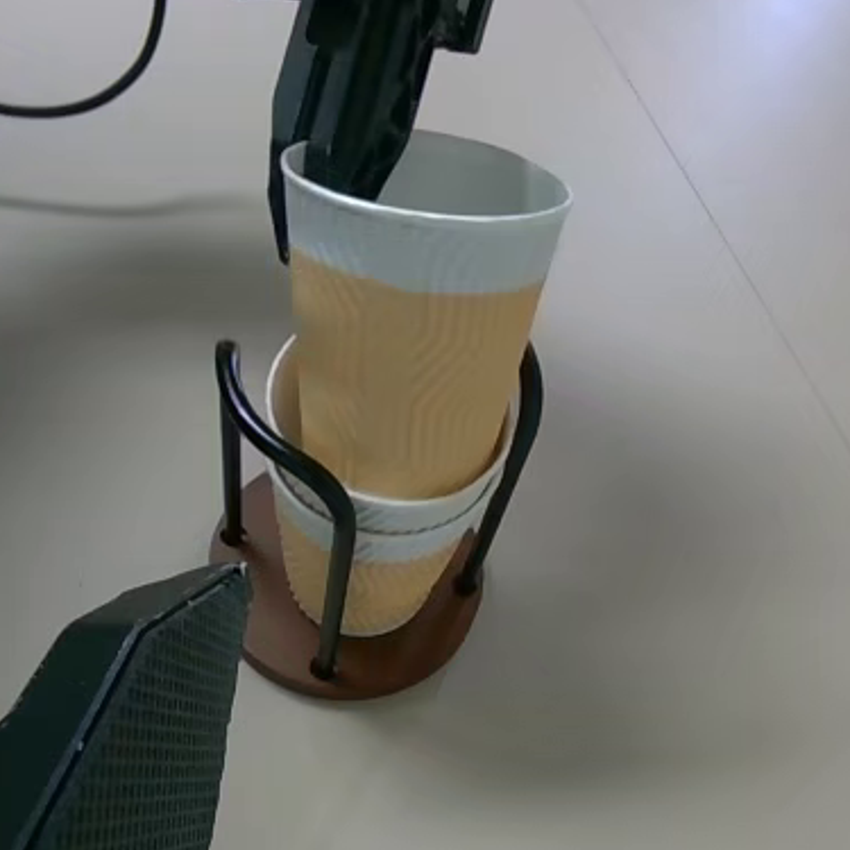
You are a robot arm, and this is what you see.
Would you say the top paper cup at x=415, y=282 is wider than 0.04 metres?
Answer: yes
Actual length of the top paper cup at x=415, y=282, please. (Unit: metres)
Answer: 0.097 metres
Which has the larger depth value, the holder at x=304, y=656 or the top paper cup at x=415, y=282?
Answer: the holder
